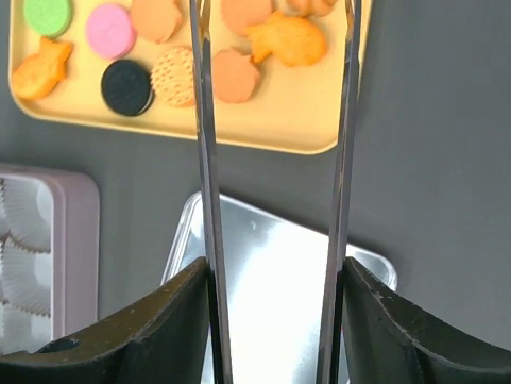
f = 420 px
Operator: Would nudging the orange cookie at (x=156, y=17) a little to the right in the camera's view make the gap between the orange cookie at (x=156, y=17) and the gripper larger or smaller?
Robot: smaller
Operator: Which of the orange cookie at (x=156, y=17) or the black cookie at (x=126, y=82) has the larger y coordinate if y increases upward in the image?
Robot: the orange cookie
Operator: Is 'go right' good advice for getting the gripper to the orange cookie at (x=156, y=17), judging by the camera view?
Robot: no
